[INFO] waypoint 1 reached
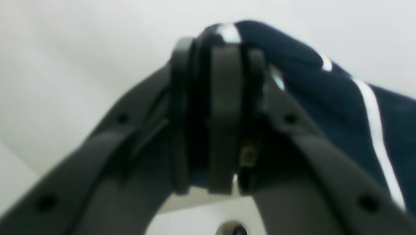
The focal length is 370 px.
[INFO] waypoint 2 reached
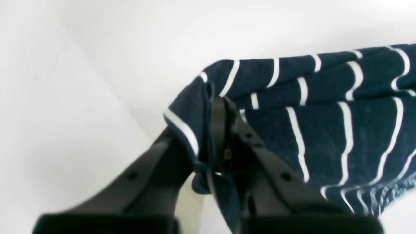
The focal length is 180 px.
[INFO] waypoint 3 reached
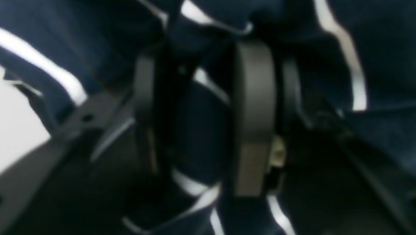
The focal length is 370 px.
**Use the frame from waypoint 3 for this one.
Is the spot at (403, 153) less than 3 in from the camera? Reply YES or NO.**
NO.

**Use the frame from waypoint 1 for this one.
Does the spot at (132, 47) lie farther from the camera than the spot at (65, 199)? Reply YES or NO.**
YES.

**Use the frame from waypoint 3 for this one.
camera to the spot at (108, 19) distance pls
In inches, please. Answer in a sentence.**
The depth is 4.1 in.

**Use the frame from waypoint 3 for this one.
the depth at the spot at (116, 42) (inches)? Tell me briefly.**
Looks like 4.2 in.

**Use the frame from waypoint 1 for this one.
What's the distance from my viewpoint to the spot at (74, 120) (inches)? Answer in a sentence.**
That's 25.3 in.

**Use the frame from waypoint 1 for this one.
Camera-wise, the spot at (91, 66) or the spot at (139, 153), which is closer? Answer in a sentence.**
The spot at (139, 153) is closer.

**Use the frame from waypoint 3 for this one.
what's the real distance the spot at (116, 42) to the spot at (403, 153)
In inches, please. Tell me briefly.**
Approximately 3.7 in.

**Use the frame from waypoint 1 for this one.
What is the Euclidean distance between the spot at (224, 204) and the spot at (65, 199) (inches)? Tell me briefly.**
Around 28.0 in, point to point.

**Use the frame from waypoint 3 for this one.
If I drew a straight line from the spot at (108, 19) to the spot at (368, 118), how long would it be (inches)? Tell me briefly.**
About 3.3 in, straight-line.

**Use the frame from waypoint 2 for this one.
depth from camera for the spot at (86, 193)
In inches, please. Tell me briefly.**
18.7 in from the camera.

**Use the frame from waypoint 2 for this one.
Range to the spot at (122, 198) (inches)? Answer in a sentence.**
Its depth is about 2.2 in.

